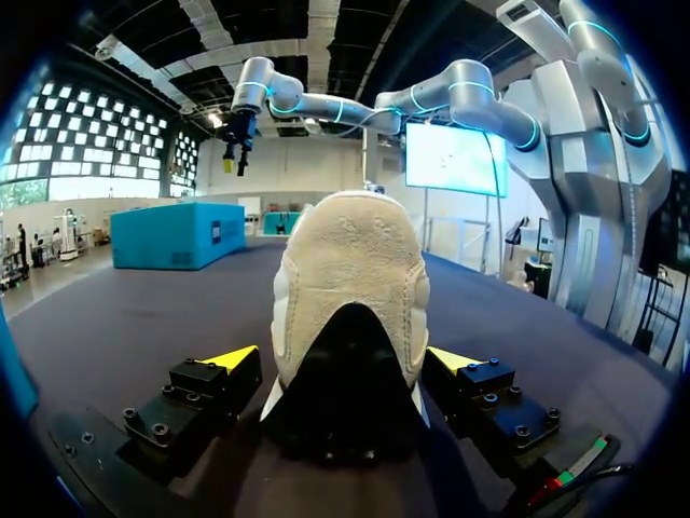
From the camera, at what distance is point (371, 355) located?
0.214ft

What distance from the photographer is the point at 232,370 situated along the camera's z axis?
0.073 m

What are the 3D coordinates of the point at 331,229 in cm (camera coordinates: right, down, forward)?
(-0.4, -1.2, 7.6)

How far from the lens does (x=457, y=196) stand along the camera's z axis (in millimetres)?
3228

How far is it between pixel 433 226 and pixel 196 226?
4.043 metres

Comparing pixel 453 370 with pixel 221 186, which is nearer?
pixel 453 370

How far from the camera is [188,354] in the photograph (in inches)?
5.88

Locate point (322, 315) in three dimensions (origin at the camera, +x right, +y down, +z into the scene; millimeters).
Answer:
(-6, 17, 73)

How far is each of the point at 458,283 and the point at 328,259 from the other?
1.292ft

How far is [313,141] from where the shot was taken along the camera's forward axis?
6.246 meters

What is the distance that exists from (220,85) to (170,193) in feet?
11.053

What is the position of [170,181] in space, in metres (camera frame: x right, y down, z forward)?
(-4.955, -2.387, 4.891)

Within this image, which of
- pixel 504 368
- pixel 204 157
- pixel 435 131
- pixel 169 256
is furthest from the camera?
pixel 204 157

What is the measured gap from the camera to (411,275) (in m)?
0.077

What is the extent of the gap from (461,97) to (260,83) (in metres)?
0.532

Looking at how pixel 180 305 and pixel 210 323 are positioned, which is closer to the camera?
pixel 210 323

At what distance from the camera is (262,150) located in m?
5.994

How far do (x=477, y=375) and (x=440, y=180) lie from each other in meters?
2.113

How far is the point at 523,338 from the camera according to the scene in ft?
0.604

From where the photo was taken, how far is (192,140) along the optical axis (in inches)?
204.97

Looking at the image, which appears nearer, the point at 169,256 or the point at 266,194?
the point at 169,256

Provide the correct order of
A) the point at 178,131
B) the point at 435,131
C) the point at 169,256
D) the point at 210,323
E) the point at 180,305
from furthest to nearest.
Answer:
the point at 178,131, the point at 435,131, the point at 169,256, the point at 180,305, the point at 210,323

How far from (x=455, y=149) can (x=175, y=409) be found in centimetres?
231.5
